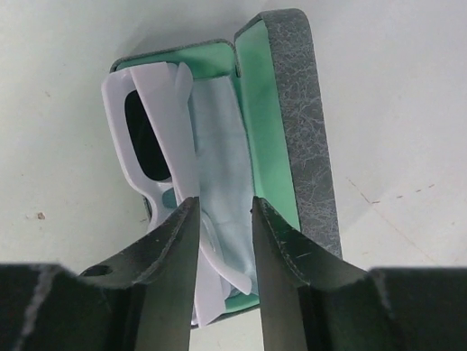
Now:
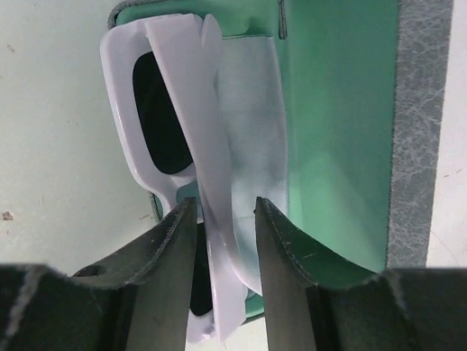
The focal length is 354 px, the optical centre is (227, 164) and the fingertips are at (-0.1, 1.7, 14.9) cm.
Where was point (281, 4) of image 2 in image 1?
[235, 52]
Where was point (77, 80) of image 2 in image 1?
[91, 115]
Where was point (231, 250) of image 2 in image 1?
[208, 250]
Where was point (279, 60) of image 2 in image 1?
[236, 93]
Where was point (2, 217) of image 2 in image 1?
[37, 216]
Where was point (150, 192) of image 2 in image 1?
[142, 195]
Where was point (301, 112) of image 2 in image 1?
[255, 130]
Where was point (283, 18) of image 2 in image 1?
[238, 62]
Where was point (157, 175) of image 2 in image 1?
[147, 182]
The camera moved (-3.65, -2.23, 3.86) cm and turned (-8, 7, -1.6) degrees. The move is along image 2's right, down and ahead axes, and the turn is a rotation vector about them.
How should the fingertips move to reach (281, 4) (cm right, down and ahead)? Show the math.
Match in image 1: (235, 52)
Lens distortion: small
Corrected for the turn = (235, 52) rotated by (8, -7, 1.6) degrees = (195, -6)
Parallax in x = 195 - 281 = -86 px
Pixels from centre = 195 - 227 = -32 px
Depth = (focal length * move right - pixels from centre * move ahead) / parallax = (354 * (-3.65) - (-32) * 3.86) / (-86) = (-1292.1 - (-123.52)) / (-86) = -1168.58 / (-86) = 13.6 cm
Right of the camera = (x - centre x) * depth / focal length = (281 - 227) * 13.6 / 354 = 2.1 cm
Down from the camera = (y - centre y) * depth / focal length = (4 - 164) * 13.6 / 354 = -6.1 cm
Offset = (right, down, depth) - fingertips = (2.1, -6.1, 13.6) - (-0.1, 1.7, 14.9) = (2.2, -7.8, -1.3) cm
Would closing now pinch that exact spot? no
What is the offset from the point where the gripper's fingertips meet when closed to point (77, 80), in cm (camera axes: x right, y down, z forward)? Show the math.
Match in image 1: (91, 115)
Lens distortion: small
Corrected for the turn = (91, 115) rotated by (8, -7, 1.6) degrees = (36, 54)
Parallax in x = 36 - 77 = -41 px
Pixels from centre = 36 - 227 = -191 px
Depth = (focal length * move right - pixels from centre * move ahead) / parallax = (354 * (-3.65) - (-191) * 3.86) / (-41) = (-1292.1 - (-737.26)) / (-41) = -554.84 / (-41) = 13.5 cm
Right of the camera = (x - centre x) * depth / focal length = (77 - 227) * 13.5 / 354 = -5.7 cm
Down from the camera = (y - centre y) * depth / focal length = (80 - 164) * 13.5 / 354 = -3.2 cm
Offset = (right, down, depth) - fingertips = (-5.7, -3.2, 13.5) - (-0.1, 1.7, 14.9) = (-5.6, -4.9, -1.4) cm
Would closing now pinch that exact spot? no
